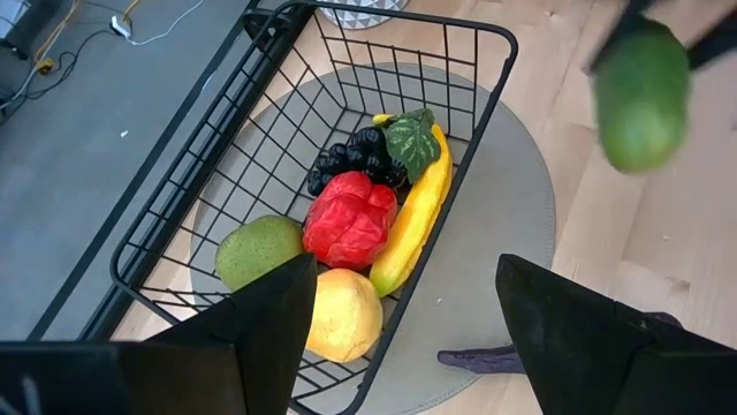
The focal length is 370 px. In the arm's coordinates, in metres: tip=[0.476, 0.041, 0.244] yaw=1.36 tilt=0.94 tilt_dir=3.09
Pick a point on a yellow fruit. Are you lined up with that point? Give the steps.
Yellow fruit: pixel (347, 315)
Spot straight below the gripper: (450, 387)
Gap right in the picture ≈ -0.062 m
Gap up in the picture ≈ 0.038 m
Picture right, in the arm's axes = (cos(yaw), sin(yaw)) = (cos(1.36), sin(1.36)) = (0.209, 0.978)
Picture up, in the arm's axes = (-sin(yaw), cos(yaw)) = (-0.978, 0.209)
Move = gap right × picture right + gap up × picture up = -0.062 × (0.209, 0.978) + 0.038 × (-0.978, 0.209) = (-0.050, -0.053) m
Target = tip + move = (0.476, 0.041) + (-0.050, -0.053) = (0.426, -0.012) m
Length of the move = √((-0.050)² + (-0.053)²) = 0.073 m
Lined up (within 0.02 m)? 0.073 ≥ 0.02, so no
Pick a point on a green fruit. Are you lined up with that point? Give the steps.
Green fruit: pixel (261, 243)
Spot straight below the gripper: (450, 387)
Gap right in the picture ≈ -0.139 m
Gap up in the picture ≈ 0.105 m
Picture right, in the arm's axes = (cos(yaw), sin(yaw)) = (cos(1.36), sin(1.36)) = (0.209, 0.978)
Picture up, in the arm's axes = (-sin(yaw), cos(yaw)) = (-0.978, 0.209)
Move = gap right × picture right + gap up × picture up = -0.139 × (0.209, 0.978) + 0.105 × (-0.978, 0.209) = (-0.132, -0.114) m
Target = tip + move = (0.476, 0.041) + (-0.132, -0.114) = (0.344, -0.073) m
Length of the move = √((-0.132)² + (-0.114)²) = 0.174 m
Lined up (within 0.02 m)? 0.174 ≥ 0.02, so no
